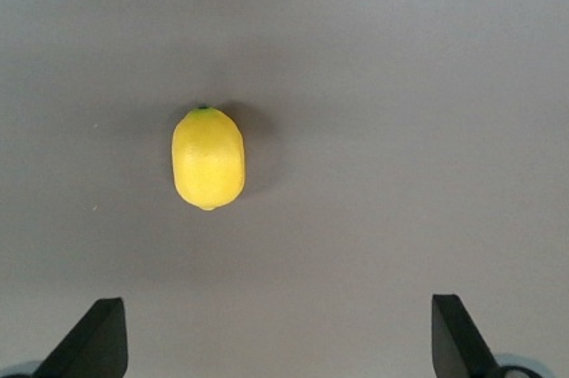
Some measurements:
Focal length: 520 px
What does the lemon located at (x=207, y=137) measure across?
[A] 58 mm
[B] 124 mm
[A]
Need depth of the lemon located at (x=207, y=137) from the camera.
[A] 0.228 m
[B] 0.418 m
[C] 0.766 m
[B]
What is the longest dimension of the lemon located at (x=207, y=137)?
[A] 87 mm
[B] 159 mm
[A]
